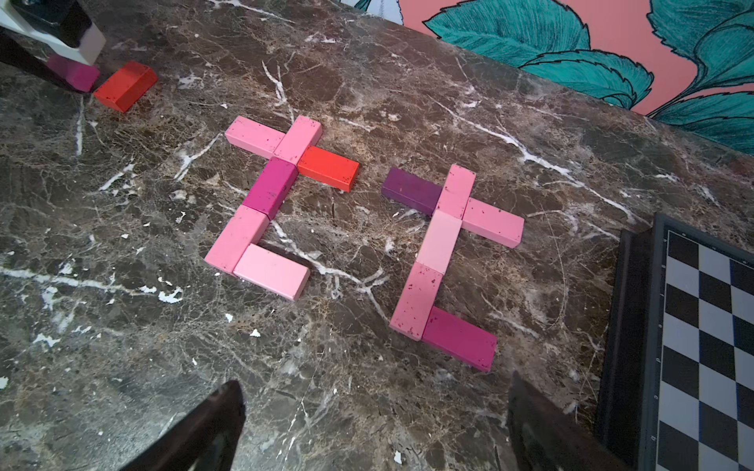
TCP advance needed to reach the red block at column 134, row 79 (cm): 29.1
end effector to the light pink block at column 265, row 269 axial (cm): 14.0
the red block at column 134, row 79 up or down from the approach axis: up
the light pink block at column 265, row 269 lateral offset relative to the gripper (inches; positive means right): -3.9
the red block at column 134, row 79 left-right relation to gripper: left
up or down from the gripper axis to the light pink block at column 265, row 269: down
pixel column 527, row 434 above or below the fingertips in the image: below
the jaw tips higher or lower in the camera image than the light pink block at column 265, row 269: lower
